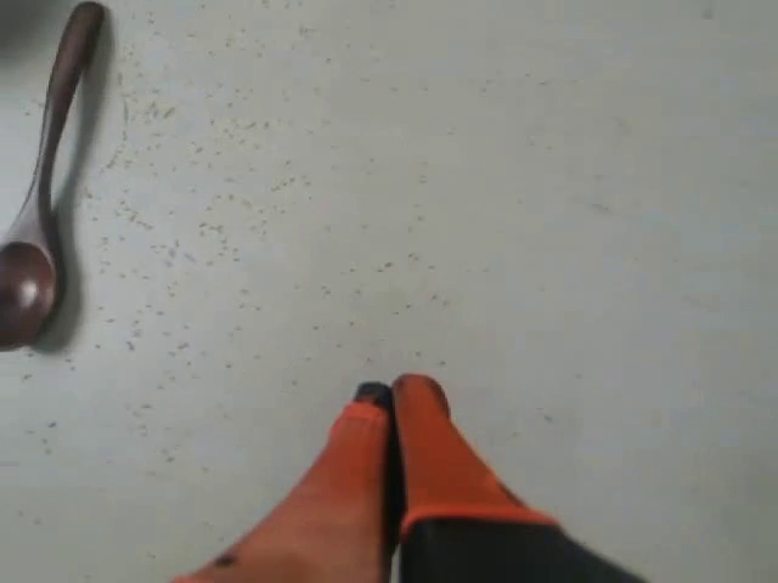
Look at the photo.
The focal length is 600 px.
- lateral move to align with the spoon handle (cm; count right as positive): -15.3
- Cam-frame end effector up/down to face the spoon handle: up
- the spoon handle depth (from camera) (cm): 30.3
